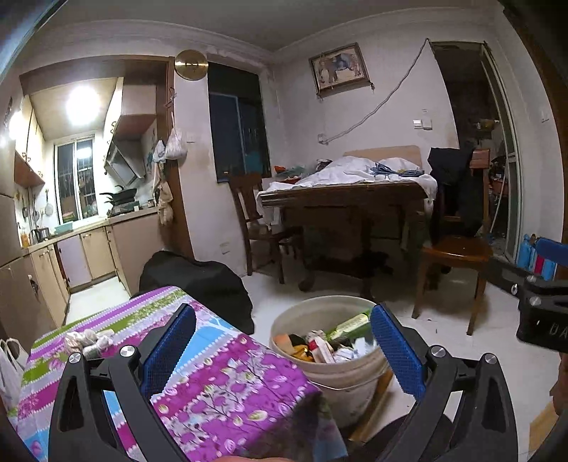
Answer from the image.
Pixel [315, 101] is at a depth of 1.87 metres.
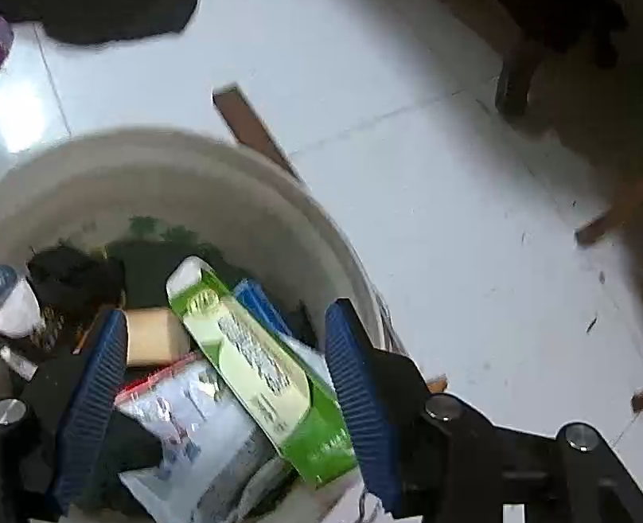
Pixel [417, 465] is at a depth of 0.08 metres.
